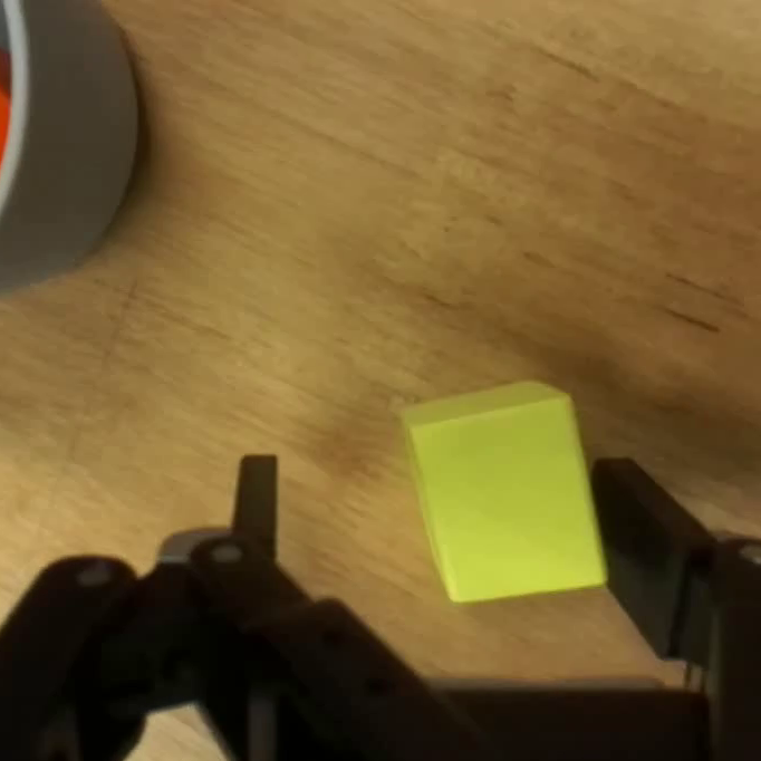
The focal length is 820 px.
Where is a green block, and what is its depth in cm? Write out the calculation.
Location: (495, 448)
Opposite edges: (423, 512), (587, 478)
Apparent size = √((587 − 423)² + (512 − 478)²) = 167 px
Real size ≈ 2.9 cm
Depth = focal length × real size / apparent size = 820 × 2.9 / 167 = 14.2 cm
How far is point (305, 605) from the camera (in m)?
0.102
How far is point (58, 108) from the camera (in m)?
0.134
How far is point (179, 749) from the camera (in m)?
0.204
